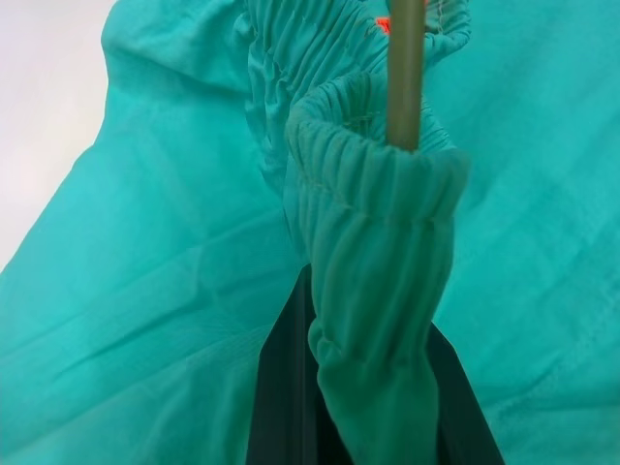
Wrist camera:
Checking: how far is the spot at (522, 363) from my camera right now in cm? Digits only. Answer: 10.8
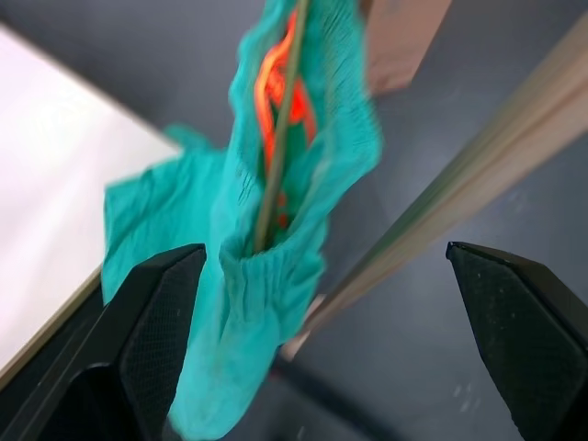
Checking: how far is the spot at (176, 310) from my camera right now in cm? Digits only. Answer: 8.3
